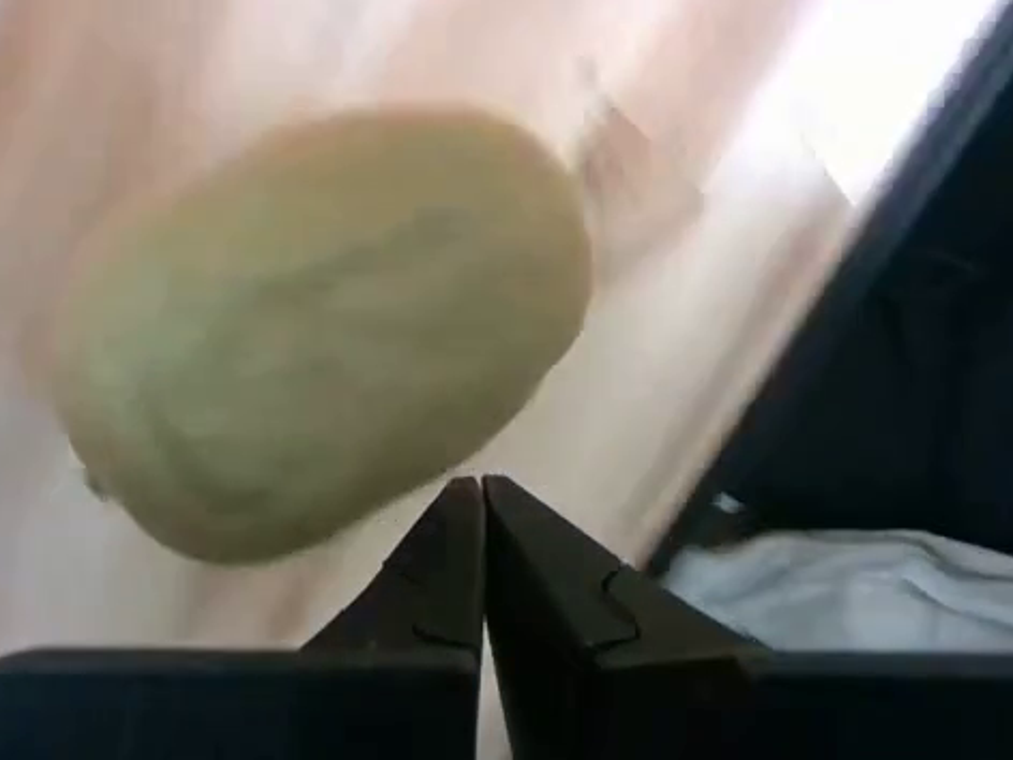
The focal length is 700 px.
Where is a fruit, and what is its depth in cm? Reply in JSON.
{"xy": [318, 323], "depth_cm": 11.6}
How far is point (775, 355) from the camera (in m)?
0.19
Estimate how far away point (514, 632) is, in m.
0.08
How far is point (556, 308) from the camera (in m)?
0.14
